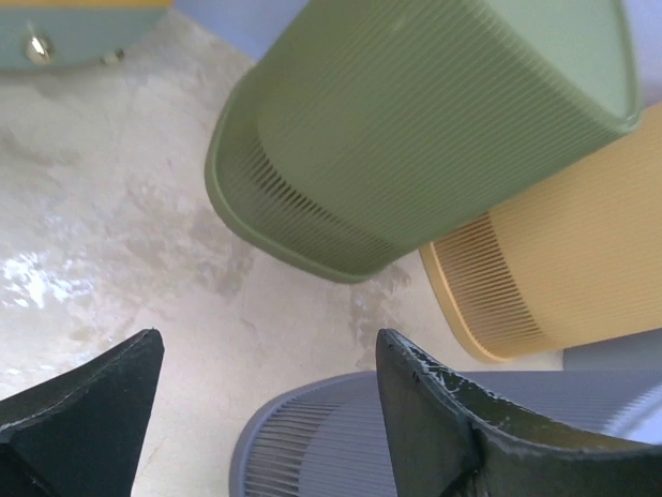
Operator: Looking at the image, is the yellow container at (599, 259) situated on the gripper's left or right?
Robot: I'd say right.
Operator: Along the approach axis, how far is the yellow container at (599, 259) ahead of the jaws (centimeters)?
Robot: It's 21.3 cm.
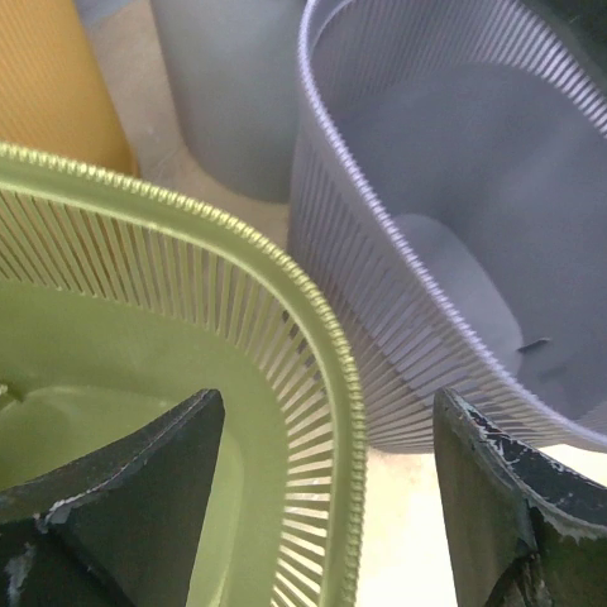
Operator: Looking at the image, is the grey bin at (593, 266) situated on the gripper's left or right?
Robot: I'd say right.
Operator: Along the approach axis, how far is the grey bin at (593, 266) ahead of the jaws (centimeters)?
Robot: It's 21.4 cm.
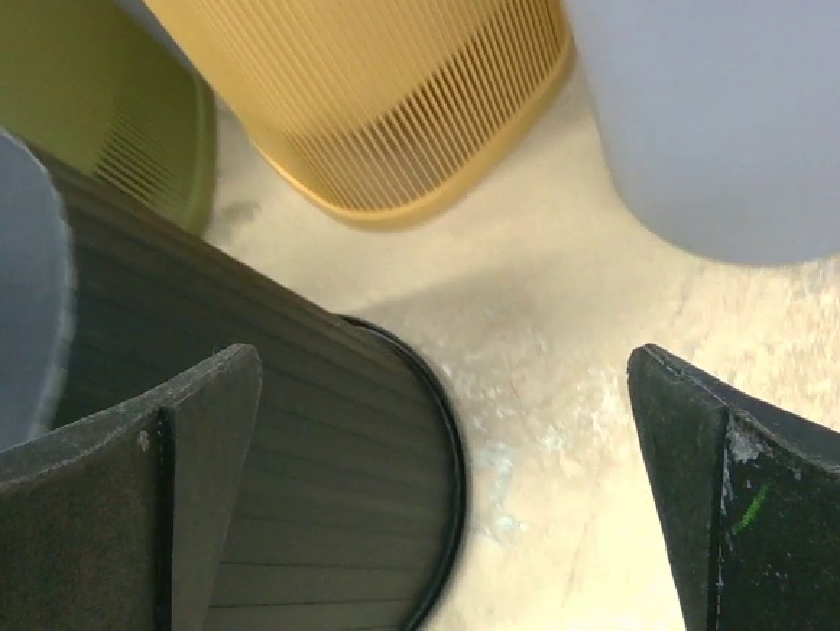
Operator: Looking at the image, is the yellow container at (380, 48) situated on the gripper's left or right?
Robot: I'd say left.
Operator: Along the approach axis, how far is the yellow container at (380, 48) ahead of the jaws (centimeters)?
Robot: It's 23.2 cm.
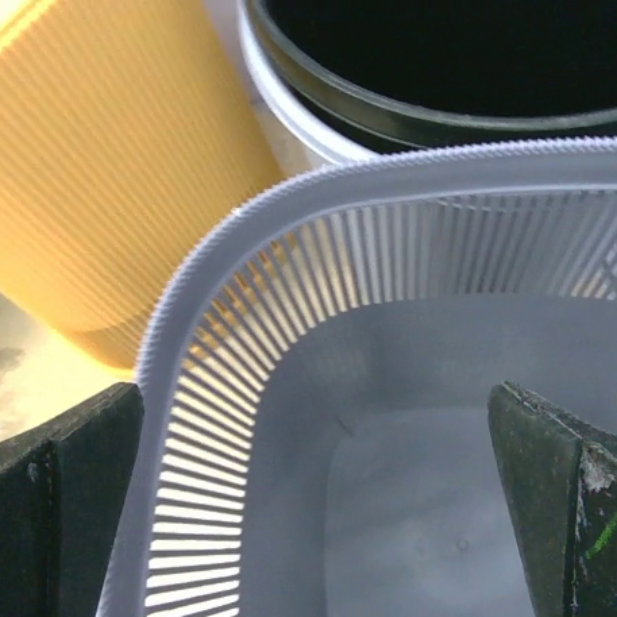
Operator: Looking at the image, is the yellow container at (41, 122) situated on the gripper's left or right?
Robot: I'd say left.
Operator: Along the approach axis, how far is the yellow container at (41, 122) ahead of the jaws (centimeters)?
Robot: It's 16.4 cm.
